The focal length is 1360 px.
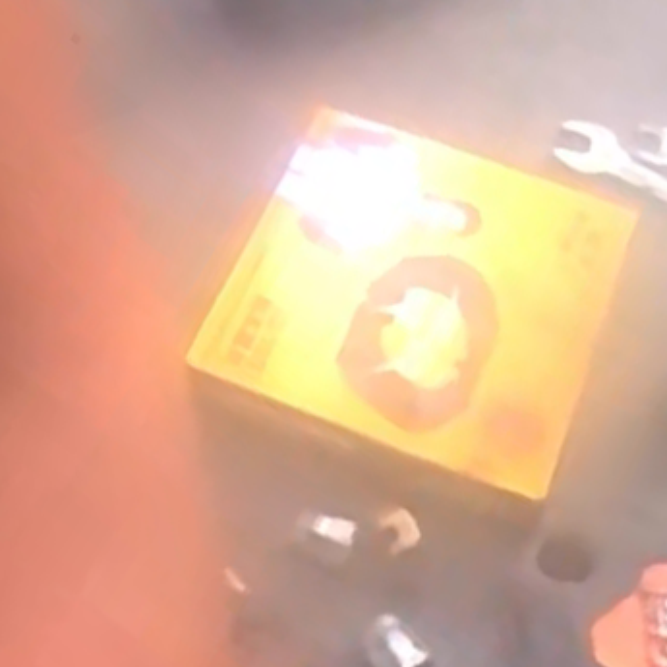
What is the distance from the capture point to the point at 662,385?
582 mm

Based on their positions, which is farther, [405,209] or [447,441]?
[405,209]

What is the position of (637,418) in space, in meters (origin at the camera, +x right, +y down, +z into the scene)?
(0.125, 0.034, 0.573)

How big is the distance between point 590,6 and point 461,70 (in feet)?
0.242

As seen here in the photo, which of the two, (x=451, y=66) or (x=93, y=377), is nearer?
(x=93, y=377)

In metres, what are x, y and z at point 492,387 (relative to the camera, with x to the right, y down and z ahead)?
(0.063, 0.021, 0.544)

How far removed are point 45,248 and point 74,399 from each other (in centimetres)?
2.5

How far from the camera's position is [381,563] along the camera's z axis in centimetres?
51.5

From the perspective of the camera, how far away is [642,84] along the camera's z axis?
26.30 inches

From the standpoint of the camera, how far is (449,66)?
0.688 metres

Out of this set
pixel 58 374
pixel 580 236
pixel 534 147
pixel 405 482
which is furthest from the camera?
pixel 534 147

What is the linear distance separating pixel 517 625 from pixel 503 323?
0.123m

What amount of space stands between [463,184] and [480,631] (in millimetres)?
197

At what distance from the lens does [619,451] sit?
0.563 metres

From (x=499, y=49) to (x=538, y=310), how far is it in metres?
0.186

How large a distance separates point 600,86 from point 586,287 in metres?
0.150

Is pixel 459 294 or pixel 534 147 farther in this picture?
pixel 534 147

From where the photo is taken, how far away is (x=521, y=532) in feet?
1.693

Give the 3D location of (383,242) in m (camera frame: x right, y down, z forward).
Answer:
(0.021, -0.039, 0.576)

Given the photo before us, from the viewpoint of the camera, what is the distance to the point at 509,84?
0.681m

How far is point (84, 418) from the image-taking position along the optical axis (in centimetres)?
22.1

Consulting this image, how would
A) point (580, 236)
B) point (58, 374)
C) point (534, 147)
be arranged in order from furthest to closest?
1. point (534, 147)
2. point (580, 236)
3. point (58, 374)

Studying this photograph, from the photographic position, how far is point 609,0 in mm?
687
